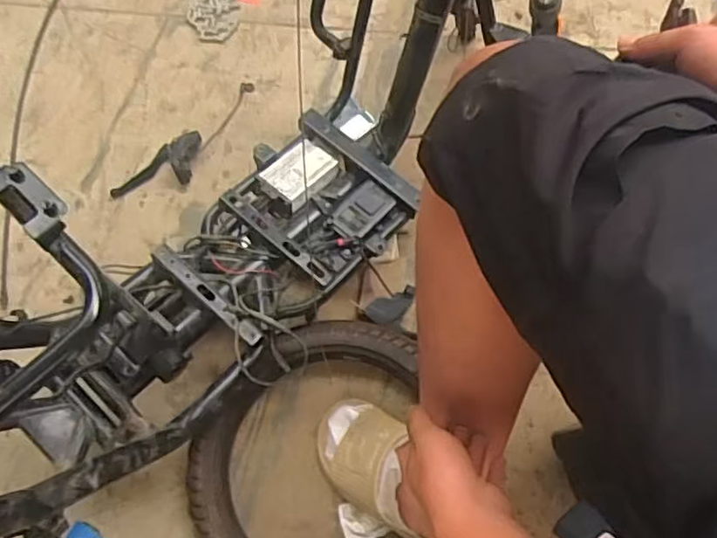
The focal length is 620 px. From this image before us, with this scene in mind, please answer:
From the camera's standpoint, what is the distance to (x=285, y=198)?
33.77 inches

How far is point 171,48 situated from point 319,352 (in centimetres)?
64.0

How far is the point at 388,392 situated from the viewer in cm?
85.4

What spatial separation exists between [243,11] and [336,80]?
241 millimetres

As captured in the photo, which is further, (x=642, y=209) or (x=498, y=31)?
(x=498, y=31)

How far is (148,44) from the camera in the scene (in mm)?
1115

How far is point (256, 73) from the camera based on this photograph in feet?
3.547

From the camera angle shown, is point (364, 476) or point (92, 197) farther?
point (92, 197)

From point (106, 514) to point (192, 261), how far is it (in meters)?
0.343

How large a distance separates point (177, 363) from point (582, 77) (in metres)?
0.543

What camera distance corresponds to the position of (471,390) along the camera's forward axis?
0.558 metres

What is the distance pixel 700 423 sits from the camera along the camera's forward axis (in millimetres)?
298

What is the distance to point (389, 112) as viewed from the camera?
87.2cm

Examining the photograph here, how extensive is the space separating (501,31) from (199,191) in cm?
52.7

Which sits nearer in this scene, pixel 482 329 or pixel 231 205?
pixel 482 329

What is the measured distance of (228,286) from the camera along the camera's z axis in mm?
822

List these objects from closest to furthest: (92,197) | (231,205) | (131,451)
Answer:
(131,451), (231,205), (92,197)

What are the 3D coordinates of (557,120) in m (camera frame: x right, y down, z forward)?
(0.123, -0.091, 0.383)

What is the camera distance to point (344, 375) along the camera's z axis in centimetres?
86.4

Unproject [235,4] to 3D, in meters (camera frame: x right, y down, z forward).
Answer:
(-0.226, -0.483, 1.137)

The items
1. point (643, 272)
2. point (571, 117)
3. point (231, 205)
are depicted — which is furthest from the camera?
point (231, 205)

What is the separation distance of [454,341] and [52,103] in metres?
0.877

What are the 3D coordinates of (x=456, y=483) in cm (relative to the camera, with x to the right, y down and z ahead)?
(7.2, 15.8, 45.9)
